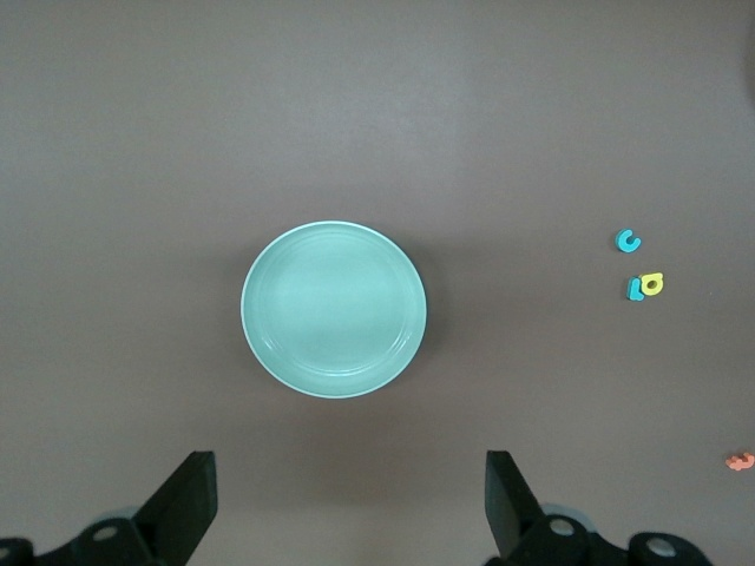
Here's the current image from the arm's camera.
- TCP lateral offset to the pale mint-green plate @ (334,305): left by 4.2 centimeters
- remaining stroke from fingertips to the pale mint-green plate: 34.7 centimeters
